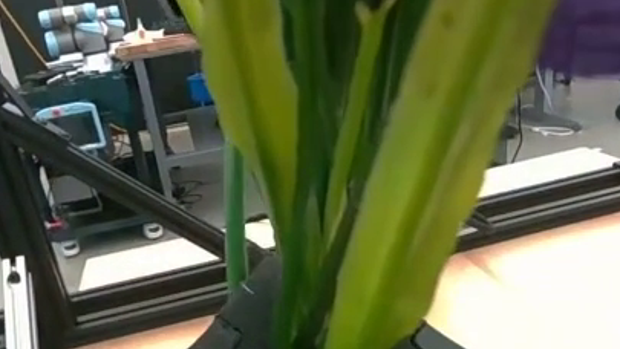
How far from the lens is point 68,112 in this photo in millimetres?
2047

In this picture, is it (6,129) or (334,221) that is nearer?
(334,221)

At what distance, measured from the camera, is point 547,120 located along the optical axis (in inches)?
133.75

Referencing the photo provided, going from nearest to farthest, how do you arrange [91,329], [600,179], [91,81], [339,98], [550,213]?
[339,98], [91,329], [550,213], [600,179], [91,81]

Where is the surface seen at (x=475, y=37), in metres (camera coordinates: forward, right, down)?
(0.052, 0.016, -0.014)

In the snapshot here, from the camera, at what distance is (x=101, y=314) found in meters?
0.468

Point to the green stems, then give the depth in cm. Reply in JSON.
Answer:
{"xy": [381, 202], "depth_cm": 5.8}

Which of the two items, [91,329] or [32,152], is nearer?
[32,152]

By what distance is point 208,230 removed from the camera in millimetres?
458

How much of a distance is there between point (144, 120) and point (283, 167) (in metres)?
2.523

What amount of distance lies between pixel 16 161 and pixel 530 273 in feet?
1.572

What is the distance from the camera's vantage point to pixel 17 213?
15.65 inches

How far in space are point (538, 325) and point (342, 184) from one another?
421 millimetres

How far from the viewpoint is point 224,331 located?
0.068 m

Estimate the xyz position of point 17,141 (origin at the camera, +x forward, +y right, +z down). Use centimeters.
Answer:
(38.1, -23.9, -2.7)

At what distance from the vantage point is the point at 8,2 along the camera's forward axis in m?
3.305

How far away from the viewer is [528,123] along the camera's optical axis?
3.383 m
